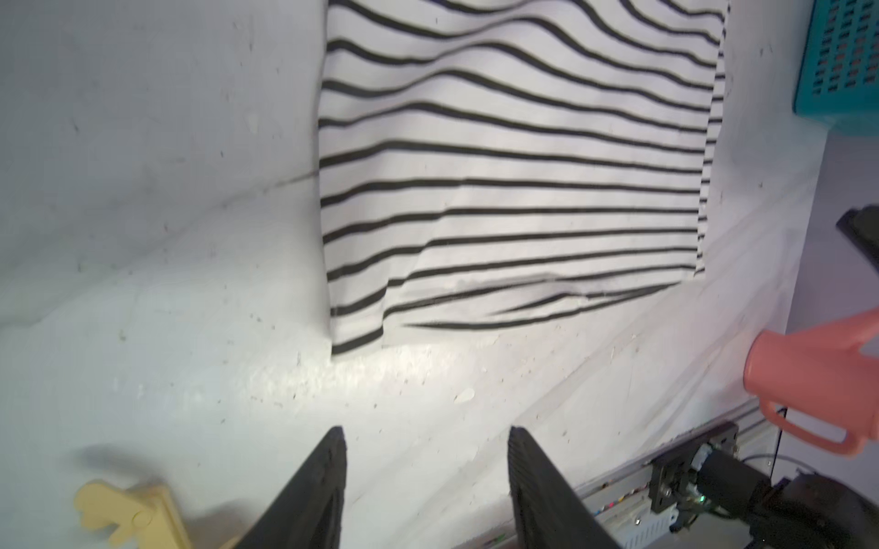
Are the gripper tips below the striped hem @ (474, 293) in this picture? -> Yes.
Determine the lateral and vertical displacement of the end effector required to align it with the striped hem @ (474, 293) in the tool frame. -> Right by 33 millimeters, down by 26 millimeters.
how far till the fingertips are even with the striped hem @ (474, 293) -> About 130 millimeters.
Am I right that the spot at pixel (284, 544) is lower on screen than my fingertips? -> Yes.
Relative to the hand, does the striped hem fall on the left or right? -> Right.
